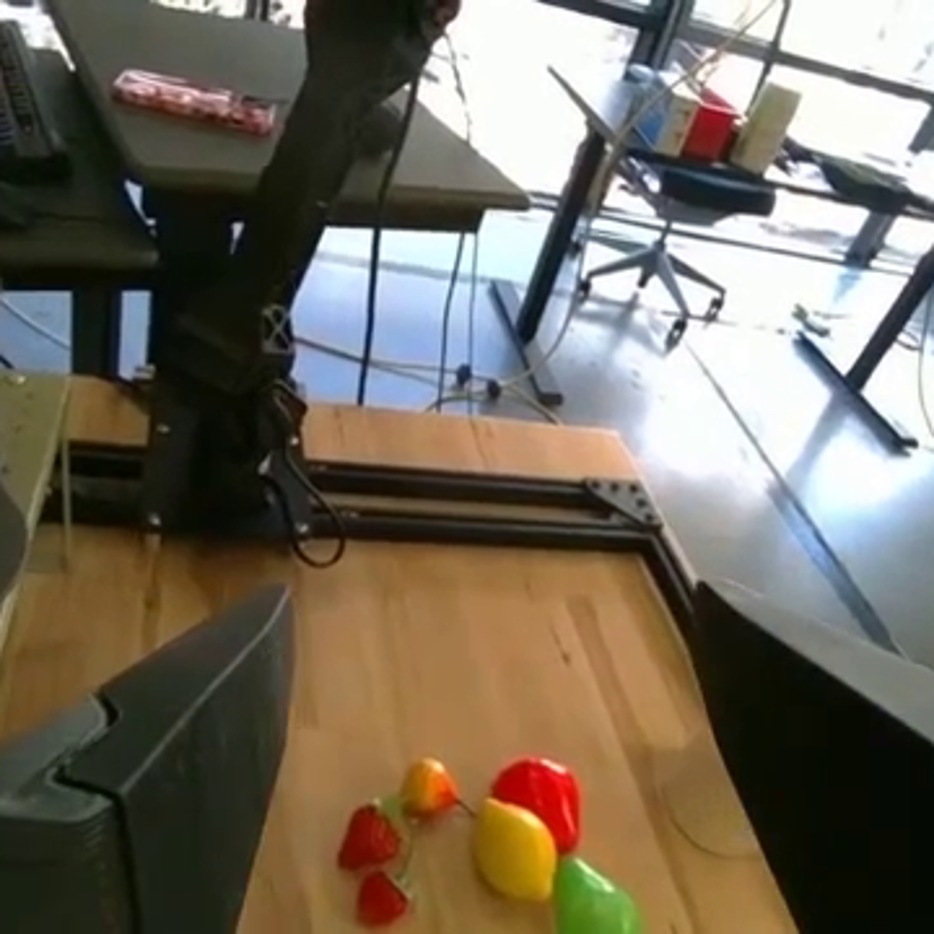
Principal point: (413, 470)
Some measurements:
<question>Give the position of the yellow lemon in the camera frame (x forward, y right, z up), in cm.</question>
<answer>(46.9, 4.7, -21.1)</answer>
